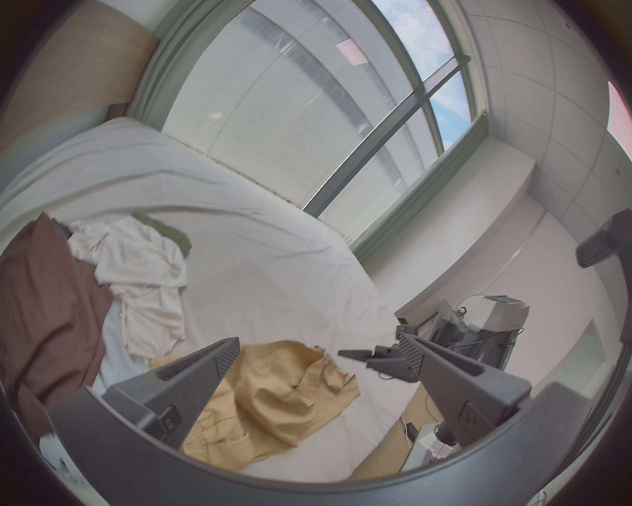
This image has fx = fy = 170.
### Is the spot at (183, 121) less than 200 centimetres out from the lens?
Yes.

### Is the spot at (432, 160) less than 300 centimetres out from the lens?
Yes.

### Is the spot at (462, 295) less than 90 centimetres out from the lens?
No.

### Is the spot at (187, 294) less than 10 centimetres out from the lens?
No.

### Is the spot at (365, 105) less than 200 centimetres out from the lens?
Yes.

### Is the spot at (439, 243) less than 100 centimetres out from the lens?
No.

